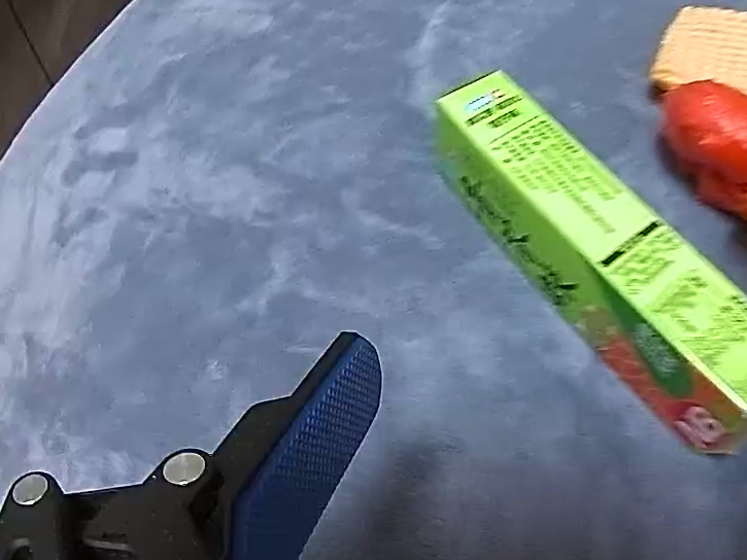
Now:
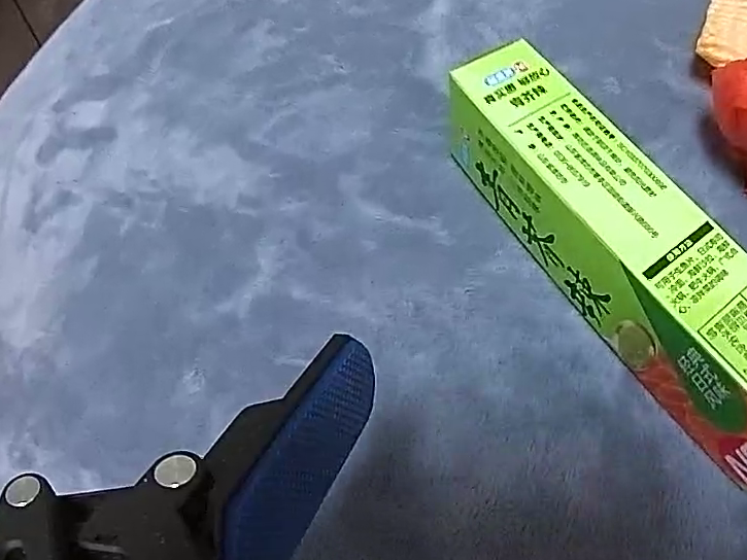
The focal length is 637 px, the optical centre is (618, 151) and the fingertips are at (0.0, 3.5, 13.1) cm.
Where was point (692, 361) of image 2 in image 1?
[643, 336]
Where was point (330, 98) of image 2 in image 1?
[330, 124]
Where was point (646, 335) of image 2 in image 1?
[607, 317]
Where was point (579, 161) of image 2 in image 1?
[547, 172]
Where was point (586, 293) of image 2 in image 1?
[556, 284]
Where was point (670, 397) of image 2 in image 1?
[629, 372]
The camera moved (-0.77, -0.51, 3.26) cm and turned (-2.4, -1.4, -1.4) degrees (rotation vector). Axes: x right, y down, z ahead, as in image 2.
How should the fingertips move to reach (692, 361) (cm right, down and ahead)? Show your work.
Match in image 1: (643, 336)
Lens distortion: small
With the camera's turn undone = (643, 336) rotated by (2.4, 1.4, 1.4) degrees = (654, 308)
Shift in y = 308 - 361 = -53 px
Pixels from centre = 308 - 151 = 157 px
Depth = (focal length * move down - pixels from centre * move ahead) / shift = (637 * (-0.51) - 157 * 3.26) / (-53) = (-324.87 - 511.82) / (-53) = -836.69 / (-53) = 15.8 cm
Right of the camera: about 1.9 cm
Down from the camera: about 5.5 cm
Offset = (right, down, depth) - fingertips = (1.9, 5.5, 15.8) - (0.0, 3.5, 13.1) = (1.9, 2.0, 2.7) cm
Between the fingers? no
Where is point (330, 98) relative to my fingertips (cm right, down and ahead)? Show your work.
Match in image 1: (330, 124)
Lens distortion: too large to triangulate
Depth by eye: about 22.2 cm
Right of the camera: about -10.9 cm
Down from the camera: about -2.0 cm
Offset = (right, down, depth) - fingertips = (-10.9, -2.0, 22.2) - (0.0, 3.5, 13.1) = (-10.9, -5.5, 9.1) cm
Between the fingers? no
